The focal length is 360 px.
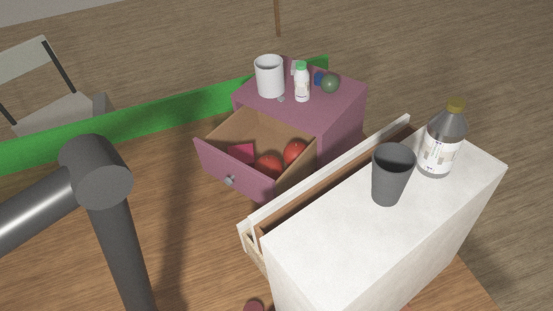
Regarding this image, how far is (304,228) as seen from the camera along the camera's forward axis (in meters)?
0.662

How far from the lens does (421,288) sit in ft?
3.184

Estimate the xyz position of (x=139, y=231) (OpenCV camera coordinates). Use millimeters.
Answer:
(-452, 250, 1187)

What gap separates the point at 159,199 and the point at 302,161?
58.1cm

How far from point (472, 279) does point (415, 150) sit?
485mm

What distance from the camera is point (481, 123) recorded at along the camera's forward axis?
2.459 metres

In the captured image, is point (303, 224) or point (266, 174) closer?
point (303, 224)

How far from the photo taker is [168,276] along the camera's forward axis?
1.070 meters

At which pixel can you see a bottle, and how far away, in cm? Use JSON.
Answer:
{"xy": [442, 139], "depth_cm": 63.8}

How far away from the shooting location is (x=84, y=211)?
1261 millimetres

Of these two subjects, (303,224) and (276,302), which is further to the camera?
(276,302)

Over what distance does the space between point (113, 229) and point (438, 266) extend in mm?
786

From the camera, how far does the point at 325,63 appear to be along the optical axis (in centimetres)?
156.7

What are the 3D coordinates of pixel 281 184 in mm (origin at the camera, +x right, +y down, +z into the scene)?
(14, 76, 934)

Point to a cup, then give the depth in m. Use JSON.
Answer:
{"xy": [389, 181], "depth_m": 0.611}

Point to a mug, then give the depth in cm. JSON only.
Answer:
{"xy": [270, 78], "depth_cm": 101.8}

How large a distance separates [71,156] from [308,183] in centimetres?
44.5

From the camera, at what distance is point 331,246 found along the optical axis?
63.3 cm

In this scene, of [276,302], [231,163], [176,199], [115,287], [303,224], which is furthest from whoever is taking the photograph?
[176,199]

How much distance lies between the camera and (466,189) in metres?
0.690
